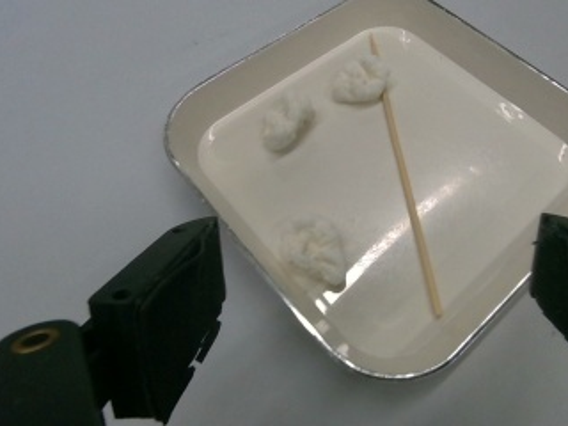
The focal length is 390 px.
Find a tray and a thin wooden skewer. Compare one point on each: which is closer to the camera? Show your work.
Tray: at (513, 149), depth ~ 17.3 cm
Thin wooden skewer: at (426, 268), depth ~ 14.8 cm
Depths: 14.8 < 17.3
Closer: thin wooden skewer
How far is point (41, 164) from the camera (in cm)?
17.1
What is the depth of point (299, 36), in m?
0.185
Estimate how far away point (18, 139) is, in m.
0.178
